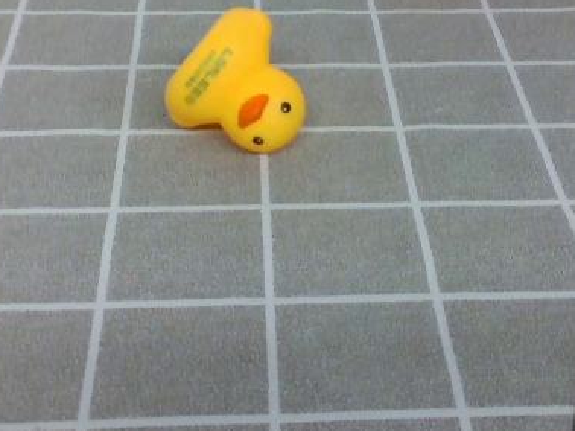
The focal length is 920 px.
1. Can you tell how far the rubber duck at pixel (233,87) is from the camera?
about 0.306 m
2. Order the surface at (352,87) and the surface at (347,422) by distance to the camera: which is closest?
the surface at (347,422)
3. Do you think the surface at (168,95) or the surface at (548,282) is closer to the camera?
the surface at (548,282)
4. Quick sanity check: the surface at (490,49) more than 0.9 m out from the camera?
no
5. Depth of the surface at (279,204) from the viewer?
about 0.302 m
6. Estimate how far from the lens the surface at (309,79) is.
about 0.352 m
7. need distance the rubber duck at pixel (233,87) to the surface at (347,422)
about 0.120 m
